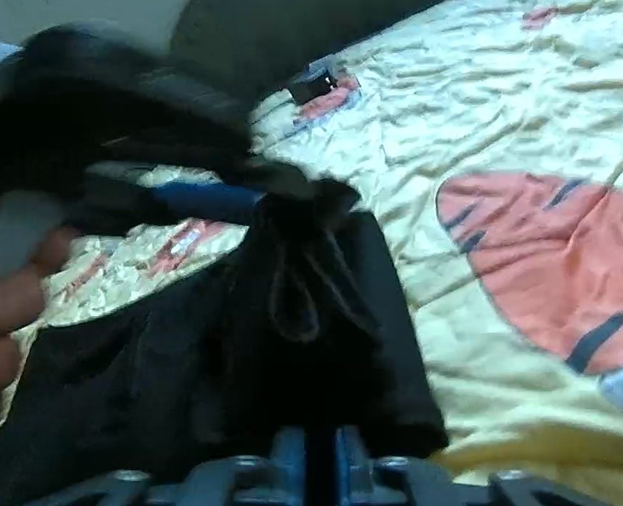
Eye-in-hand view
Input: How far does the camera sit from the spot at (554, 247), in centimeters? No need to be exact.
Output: 21 cm.
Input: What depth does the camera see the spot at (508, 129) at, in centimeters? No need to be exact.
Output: 32 cm.
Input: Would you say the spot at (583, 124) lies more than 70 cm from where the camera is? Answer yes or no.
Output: No.
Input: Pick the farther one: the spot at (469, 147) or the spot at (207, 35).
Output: The spot at (207, 35).
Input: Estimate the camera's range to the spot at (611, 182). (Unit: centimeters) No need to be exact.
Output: 22 cm.
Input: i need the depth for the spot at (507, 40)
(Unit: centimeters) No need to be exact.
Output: 47 cm.
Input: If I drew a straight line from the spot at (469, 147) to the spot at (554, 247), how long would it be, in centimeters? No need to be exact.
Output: 13 cm.
